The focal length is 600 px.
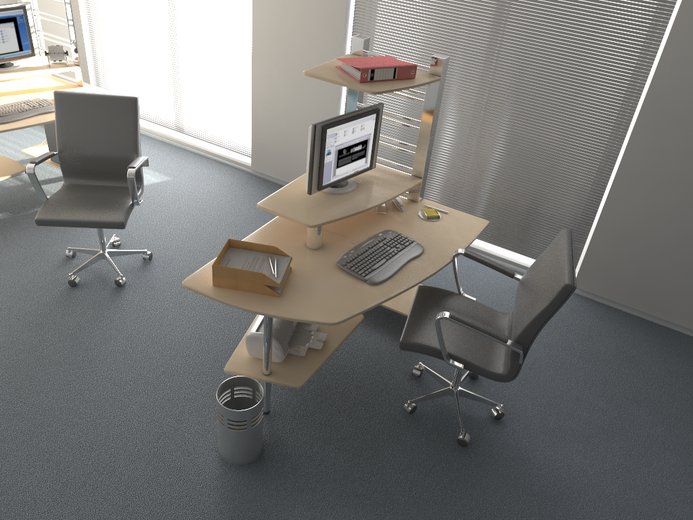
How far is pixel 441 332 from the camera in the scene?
8.76 ft

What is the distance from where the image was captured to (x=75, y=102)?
359 centimetres

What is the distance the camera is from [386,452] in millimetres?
2914

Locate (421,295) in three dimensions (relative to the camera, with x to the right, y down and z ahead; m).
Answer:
(0.38, 0.18, 3.09)

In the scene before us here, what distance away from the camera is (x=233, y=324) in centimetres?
358

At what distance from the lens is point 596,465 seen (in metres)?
2.97

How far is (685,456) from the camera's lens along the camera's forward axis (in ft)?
10.1

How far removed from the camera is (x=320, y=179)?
302 centimetres

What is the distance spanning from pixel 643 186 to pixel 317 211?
208 cm

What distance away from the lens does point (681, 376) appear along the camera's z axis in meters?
3.57

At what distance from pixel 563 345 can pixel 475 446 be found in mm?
1071

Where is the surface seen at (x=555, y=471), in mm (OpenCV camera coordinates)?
(1014, 1027, 2914)

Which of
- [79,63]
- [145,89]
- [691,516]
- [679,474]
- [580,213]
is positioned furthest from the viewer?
[145,89]

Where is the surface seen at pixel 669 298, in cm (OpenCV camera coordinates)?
(210, 25, 390)

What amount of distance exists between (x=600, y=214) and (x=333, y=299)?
2126mm

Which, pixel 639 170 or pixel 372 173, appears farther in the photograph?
pixel 639 170

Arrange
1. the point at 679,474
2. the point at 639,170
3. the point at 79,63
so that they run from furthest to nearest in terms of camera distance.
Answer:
the point at 79,63 → the point at 639,170 → the point at 679,474

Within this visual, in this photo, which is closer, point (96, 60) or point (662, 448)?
point (662, 448)

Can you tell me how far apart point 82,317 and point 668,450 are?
3.29m

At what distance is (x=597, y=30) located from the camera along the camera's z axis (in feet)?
11.4

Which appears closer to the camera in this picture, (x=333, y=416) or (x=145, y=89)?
(x=333, y=416)

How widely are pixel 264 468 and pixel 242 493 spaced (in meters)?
0.16

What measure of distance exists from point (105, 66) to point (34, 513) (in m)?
4.40
